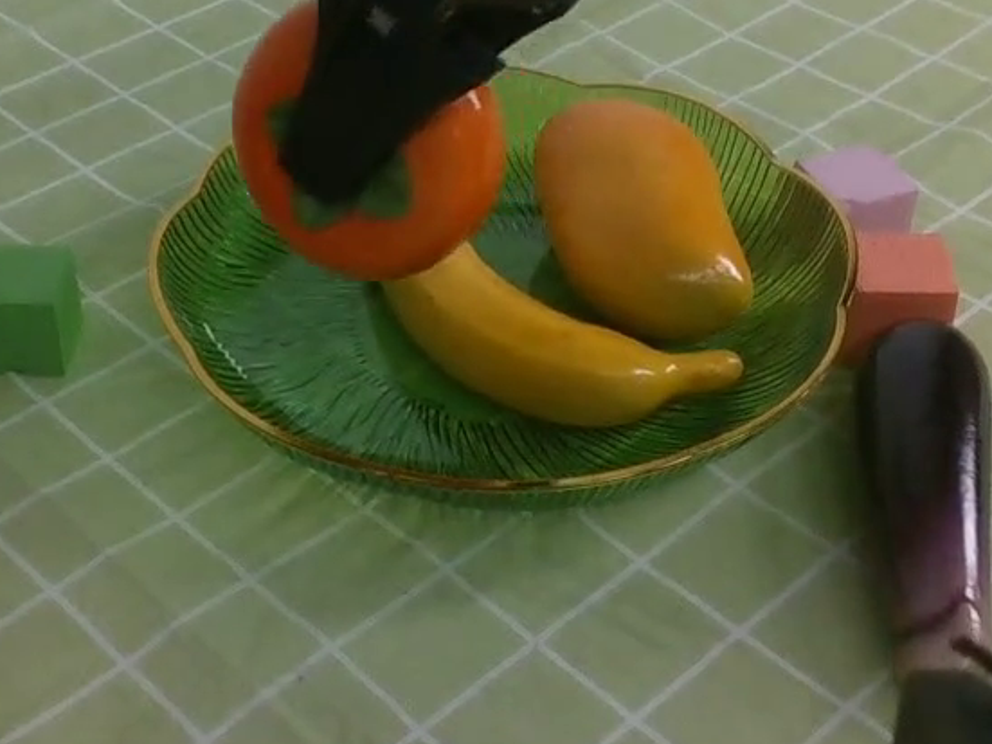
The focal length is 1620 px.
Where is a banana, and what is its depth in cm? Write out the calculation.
Location: (548, 364)
Edge pixels: (527, 416), (568, 316)
Span in pixels = sqrt((568 - 527)^2 + (416 - 316)^2) = 108 px
True span ≈ 3.5 cm
Depth = focal length * true span / span in pixels = 1620 * 3.5 / 108 = 52.5 cm
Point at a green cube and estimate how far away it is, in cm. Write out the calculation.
Location: (20, 287)
Edge pixels: (17, 373), (21, 245)
Span in pixels = sqrt((21 - 17)^2 + (373 - 245)^2) = 128 px
True span ≈ 4.4 cm
Depth = focal length * true span / span in pixels = 1620 * 4.4 / 128 = 55.7 cm
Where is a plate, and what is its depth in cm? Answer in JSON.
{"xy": [308, 364], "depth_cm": 55.2}
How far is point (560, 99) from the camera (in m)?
0.639
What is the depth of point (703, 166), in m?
0.576
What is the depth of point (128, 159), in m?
0.659
